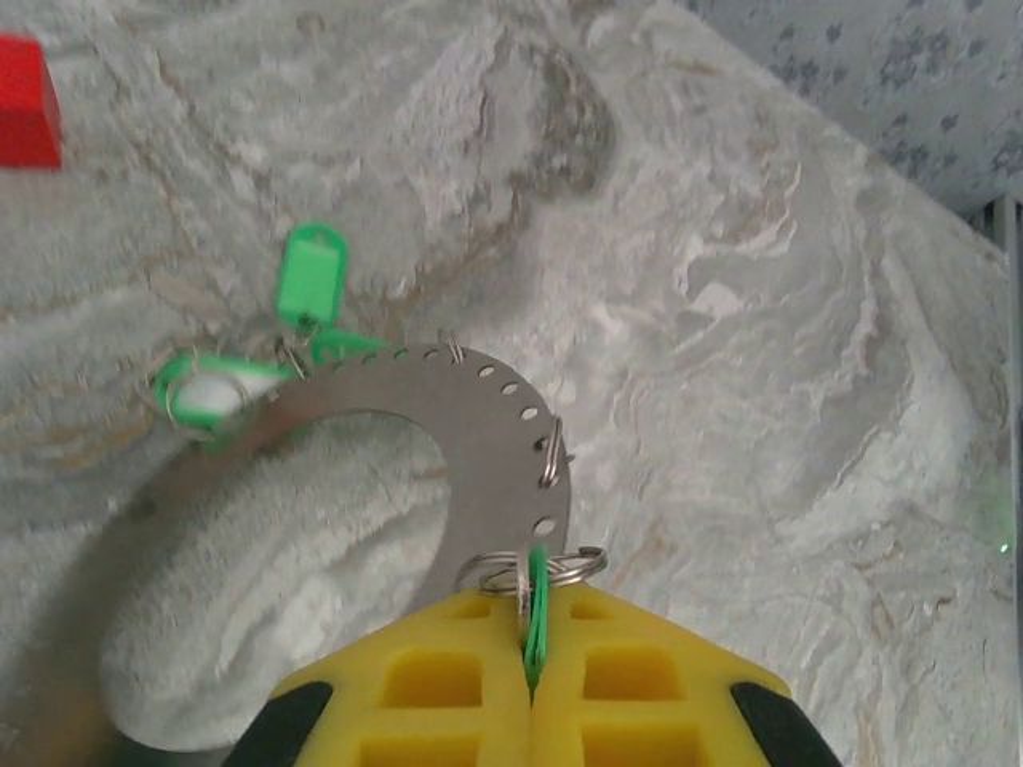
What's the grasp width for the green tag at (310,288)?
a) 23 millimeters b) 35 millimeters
a) 23 millimeters

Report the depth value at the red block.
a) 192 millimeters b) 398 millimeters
a) 192 millimeters

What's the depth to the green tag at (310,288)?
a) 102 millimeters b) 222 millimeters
b) 222 millimeters

